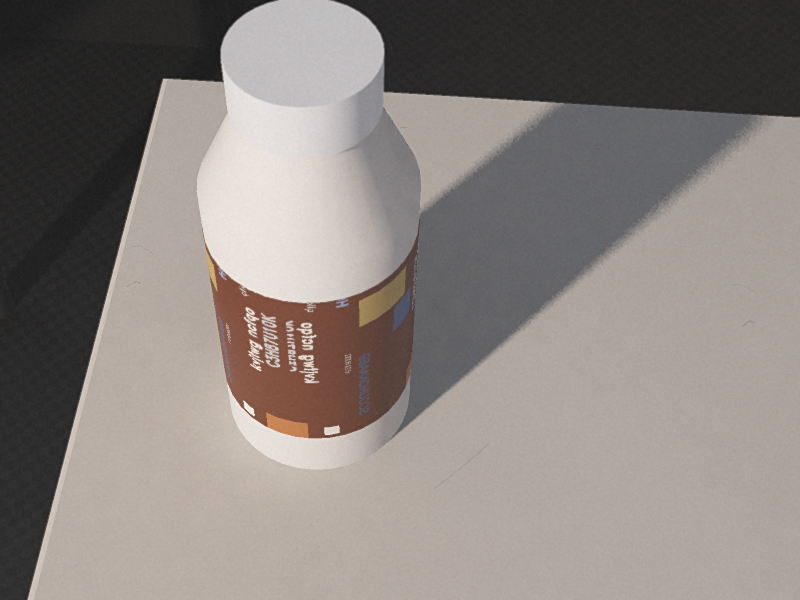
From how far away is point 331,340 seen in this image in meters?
0.26

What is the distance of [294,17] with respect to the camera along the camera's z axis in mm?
233

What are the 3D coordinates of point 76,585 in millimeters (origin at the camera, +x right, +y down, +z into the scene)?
(-75, 66, 285)

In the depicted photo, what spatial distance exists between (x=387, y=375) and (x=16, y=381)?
2.777ft

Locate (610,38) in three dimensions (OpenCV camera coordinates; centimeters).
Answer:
(23.0, -28.6, 135.1)

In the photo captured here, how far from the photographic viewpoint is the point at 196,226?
0.35 metres

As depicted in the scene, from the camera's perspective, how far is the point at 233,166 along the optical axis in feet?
0.78

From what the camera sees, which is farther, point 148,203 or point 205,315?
point 148,203

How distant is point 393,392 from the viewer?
0.29m

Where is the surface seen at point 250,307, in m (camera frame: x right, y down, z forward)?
(-0.031, 0.002, 0.257)

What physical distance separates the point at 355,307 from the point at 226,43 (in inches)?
2.38

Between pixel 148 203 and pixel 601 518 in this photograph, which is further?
pixel 148 203

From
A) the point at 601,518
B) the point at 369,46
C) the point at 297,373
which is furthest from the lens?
the point at 601,518

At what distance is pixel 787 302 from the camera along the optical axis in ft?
1.12

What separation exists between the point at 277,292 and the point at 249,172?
1.06 inches

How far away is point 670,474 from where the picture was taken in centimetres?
30.7

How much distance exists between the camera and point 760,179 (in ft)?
1.21

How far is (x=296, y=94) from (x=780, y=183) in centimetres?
19.7

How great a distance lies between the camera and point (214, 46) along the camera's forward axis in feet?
4.32

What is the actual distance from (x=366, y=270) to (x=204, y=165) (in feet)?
0.13

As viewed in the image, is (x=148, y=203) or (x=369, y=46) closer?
(x=369, y=46)

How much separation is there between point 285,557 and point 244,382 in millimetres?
43

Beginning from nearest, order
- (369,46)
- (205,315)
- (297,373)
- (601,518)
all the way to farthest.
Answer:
(369,46) → (297,373) → (601,518) → (205,315)
